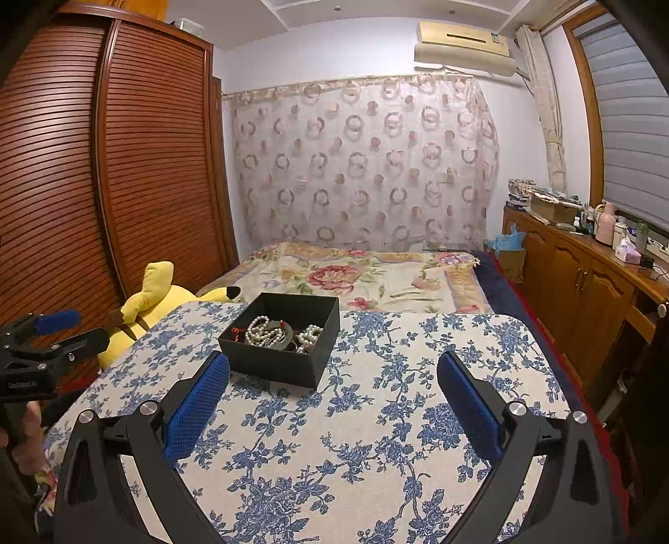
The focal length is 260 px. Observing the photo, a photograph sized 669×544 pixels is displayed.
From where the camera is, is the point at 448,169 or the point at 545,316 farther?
the point at 448,169

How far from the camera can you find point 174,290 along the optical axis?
0.723 metres

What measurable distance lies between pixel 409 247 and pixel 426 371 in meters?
2.012

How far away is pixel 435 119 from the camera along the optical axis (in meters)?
1.674

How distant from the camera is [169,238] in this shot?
984 millimetres

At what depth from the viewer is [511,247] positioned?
1558 mm

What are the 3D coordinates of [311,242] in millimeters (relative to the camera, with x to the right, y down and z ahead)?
(-200, -360, 2336)

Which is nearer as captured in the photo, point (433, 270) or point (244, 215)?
point (433, 270)

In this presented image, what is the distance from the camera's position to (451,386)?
0.090m

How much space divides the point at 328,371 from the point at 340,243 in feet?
6.641

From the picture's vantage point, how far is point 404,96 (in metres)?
1.649

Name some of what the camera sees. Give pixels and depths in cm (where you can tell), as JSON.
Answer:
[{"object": "blue-flowered table", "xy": [376, 440], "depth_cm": 22.0}, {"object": "black open box", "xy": [272, 360], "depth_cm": 28.4}, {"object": "yellow plush toy", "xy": [159, 301], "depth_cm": 66.1}, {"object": "grey-green bangle", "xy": [280, 331]}]

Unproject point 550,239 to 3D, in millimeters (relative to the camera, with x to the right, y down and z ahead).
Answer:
(1376, -274, 1186)

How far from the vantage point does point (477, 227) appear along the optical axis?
1949 millimetres

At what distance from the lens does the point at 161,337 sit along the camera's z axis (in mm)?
397

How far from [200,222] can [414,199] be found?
1633mm

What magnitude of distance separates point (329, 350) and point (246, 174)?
7.480 feet

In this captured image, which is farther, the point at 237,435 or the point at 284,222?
the point at 284,222
